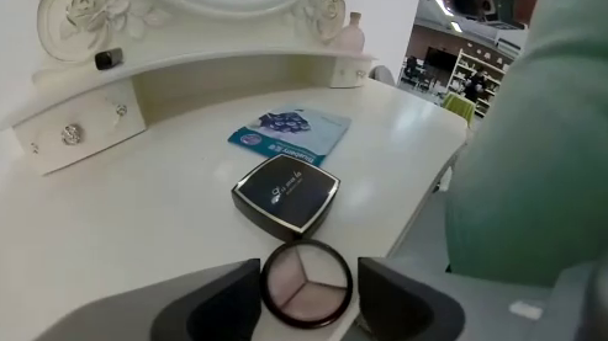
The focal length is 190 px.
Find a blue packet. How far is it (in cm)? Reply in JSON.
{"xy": [291, 134], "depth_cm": 23.5}
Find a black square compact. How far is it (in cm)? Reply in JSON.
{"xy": [286, 193], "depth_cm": 13.3}
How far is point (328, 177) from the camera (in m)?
0.150
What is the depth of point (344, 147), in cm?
22.7
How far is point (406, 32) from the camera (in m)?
0.795
